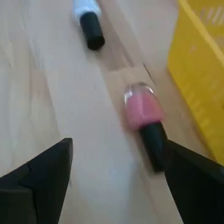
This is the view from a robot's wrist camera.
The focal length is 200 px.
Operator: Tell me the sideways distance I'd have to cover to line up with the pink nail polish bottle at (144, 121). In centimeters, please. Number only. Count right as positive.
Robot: 2.0
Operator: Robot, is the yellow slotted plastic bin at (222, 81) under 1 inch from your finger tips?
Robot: No.
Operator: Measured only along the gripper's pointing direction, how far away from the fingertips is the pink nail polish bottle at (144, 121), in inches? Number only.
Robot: 1.1
